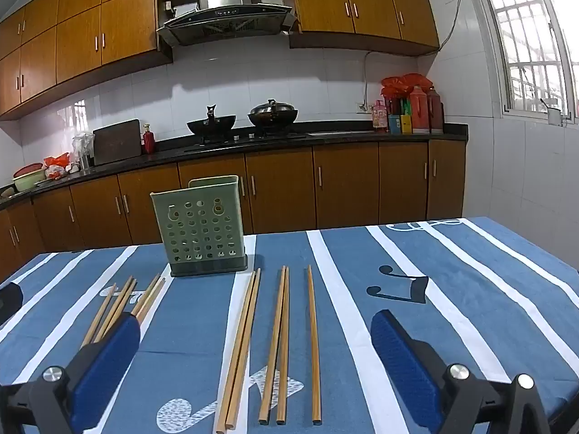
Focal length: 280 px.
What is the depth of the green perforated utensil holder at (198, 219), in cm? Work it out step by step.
Physical size ≈ 12.8 cm
Opposite edges: (160, 231), (241, 222)
Size in the image = √((241 - 160)² + (231 - 222)²) = 81 px
Depth = focal length × physical size / size in the image = 280 × 12.8 / 81 = 44.2 cm
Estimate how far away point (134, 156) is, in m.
1.920
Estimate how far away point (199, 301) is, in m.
0.376
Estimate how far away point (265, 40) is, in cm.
171.3
